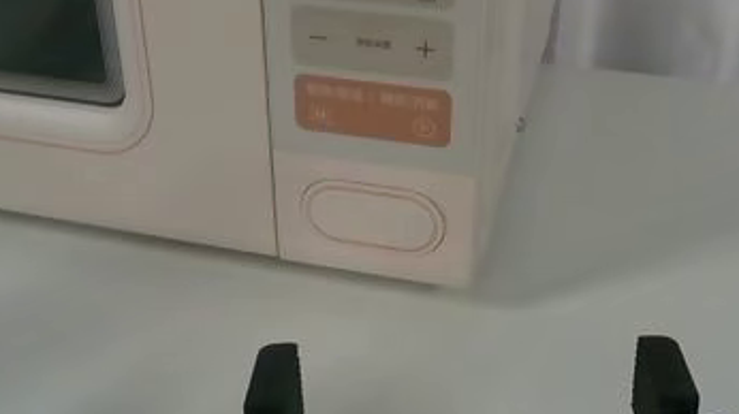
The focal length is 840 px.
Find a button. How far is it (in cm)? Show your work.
Position in the image: (355, 214)
Endpoints: (303, 206), (443, 225)
Apparent size = sqrt((443 - 303)^2 + (225 - 206)^2) = 141 px
Physical size: about 5.6 cm
Distance from the camera = focal length * physical size / apparent size = 840 * 5.6 / 141 = 33.4 cm
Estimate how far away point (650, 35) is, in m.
0.630
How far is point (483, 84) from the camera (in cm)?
29.5
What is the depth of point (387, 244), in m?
0.330
